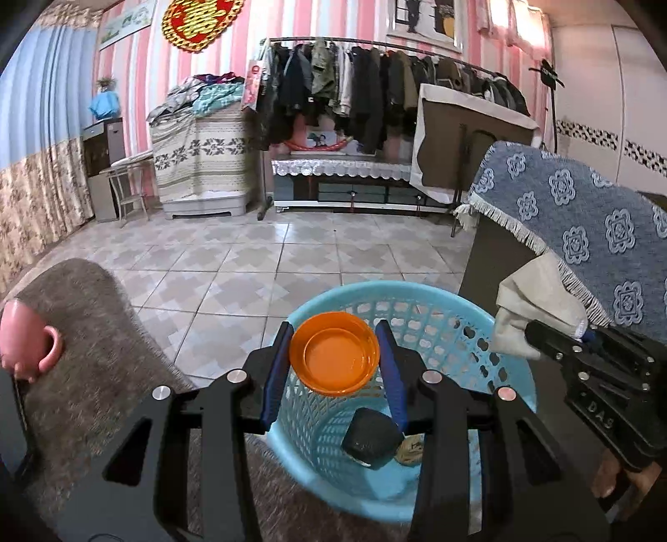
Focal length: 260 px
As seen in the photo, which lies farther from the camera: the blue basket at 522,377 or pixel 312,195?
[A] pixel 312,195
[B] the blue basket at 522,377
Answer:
[A] pixel 312,195
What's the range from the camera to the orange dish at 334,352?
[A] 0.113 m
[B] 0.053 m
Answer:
[A] 0.113 m
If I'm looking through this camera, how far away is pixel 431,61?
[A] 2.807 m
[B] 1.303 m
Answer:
[B] 1.303 m
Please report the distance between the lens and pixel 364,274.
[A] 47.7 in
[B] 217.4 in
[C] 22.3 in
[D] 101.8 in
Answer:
[A] 47.7 in
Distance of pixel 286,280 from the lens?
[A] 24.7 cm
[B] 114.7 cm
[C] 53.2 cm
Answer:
[B] 114.7 cm
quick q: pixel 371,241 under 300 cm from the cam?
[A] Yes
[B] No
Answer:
[A] Yes
